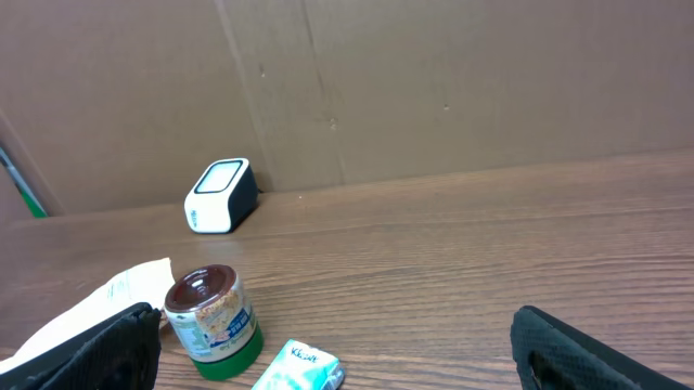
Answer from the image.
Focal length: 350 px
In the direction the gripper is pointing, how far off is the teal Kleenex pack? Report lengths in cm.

12.3

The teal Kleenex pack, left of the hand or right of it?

left

